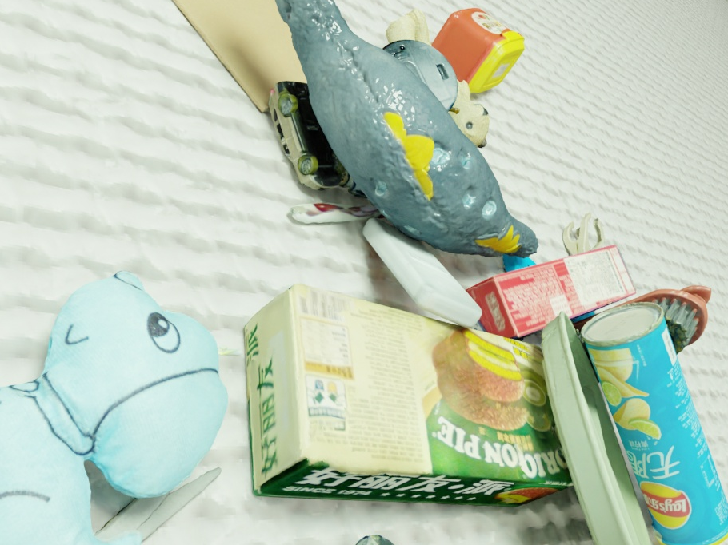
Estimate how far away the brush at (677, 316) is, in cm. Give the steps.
Opposite edges: (575, 322), (695, 342)
True size across the line of sight: about 11.4 cm
Size in the image = sqrt((695 - 575)^2 + (342 - 322)^2) = 122 px
Focal length: about 730 px
Depth = focal length * true size / size in the image = 730 * 11.4 / 122 = 68.2 cm
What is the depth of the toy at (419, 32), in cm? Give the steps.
Opposite edges: (399, 18), (484, 147)
True size across the line of sight: about 15.8 cm
Size in the image = sqrt((484 - 399)^2 + (147 - 18)^2) = 154 px
Depth = focal length * true size / size in the image = 730 * 15.8 / 154 = 74.9 cm
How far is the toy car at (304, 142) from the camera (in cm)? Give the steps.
Opposite edges: (278, 81), (327, 188)
True size across the line of sight: about 9.4 cm
Size in the image = sqrt((327 - 278)^2 + (188 - 81)^2) = 118 px
Depth = focal length * true size / size in the image = 730 * 9.4 / 118 = 58.2 cm
